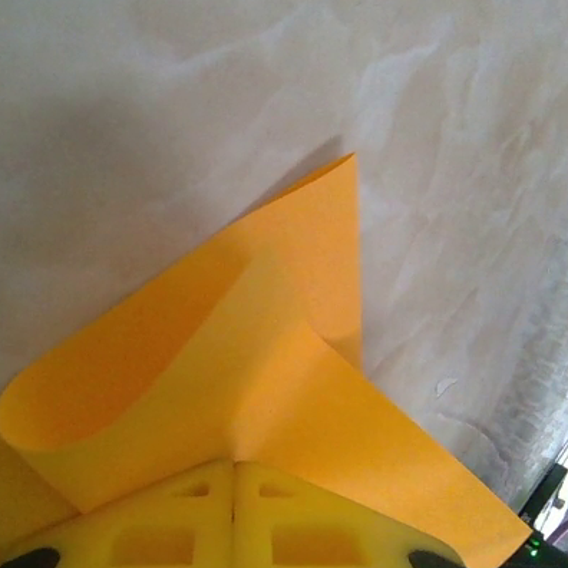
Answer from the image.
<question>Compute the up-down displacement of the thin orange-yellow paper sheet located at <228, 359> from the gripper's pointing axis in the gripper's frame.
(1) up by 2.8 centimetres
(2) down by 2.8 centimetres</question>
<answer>(1)</answer>
